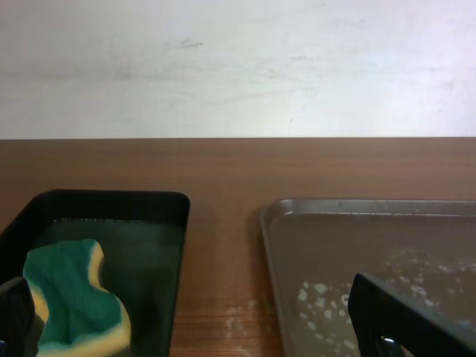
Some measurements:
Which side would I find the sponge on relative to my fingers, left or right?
Should be left.
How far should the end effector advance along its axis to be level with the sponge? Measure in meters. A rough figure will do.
Looks like 0.11 meters.
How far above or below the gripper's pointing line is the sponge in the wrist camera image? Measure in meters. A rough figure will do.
Moving 0.13 meters down aligns it.
